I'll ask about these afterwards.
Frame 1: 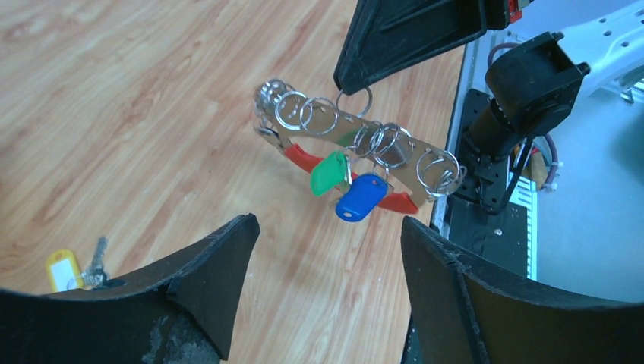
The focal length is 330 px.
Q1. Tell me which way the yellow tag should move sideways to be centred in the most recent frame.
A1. right

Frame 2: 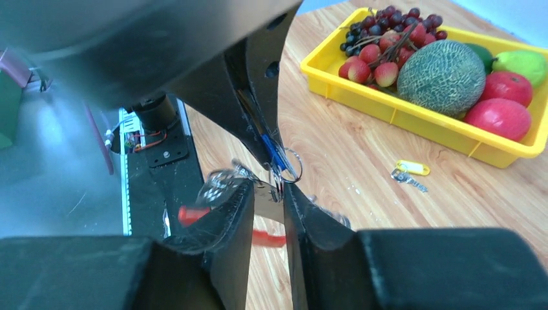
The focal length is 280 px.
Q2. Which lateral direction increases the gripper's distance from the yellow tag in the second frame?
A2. left

